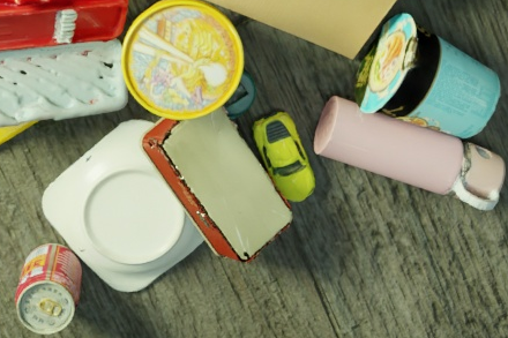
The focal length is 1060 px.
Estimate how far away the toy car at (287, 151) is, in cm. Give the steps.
Opposite edges: (267, 115), (302, 201)
Real size across the view: about 10.0 cm
Size in pixels = sqrt((302 - 267)^2 + (201 - 115)^2) = 93 px
Distance from the camera = focal length * real size / size in pixels = 1060 * 10.0 / 93 = 114.0 cm
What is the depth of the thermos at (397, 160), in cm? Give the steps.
Opposite edges: (317, 122), (503, 184)
Real size across the view: about 20.8 cm
Size in pixels = sqrt((503 - 317)^2 + (184 - 122)^2) = 196 px
Distance from the camera = focal length * real size / size in pixels = 1060 * 20.8 / 196 = 112.5 cm
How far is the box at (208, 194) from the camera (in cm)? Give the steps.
Opposite edges: (161, 119), (255, 255)
Real size across the view: about 17.4 cm
Size in pixels = sqrt((255 - 161)^2 + (255 - 119)^2) = 165 px
Distance from the camera = focal length * real size / size in pixels = 1060 * 17.4 / 165 = 111.8 cm
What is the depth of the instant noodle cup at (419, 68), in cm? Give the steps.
Opposite edges: (368, 50), (488, 122)
Real size across the view: about 14.5 cm
Size in pixels = sqrt((488 - 368)^2 + (122 - 50)^2) = 140 px
Distance from the camera = focal length * real size / size in pixels = 1060 * 14.5 / 140 = 109.8 cm
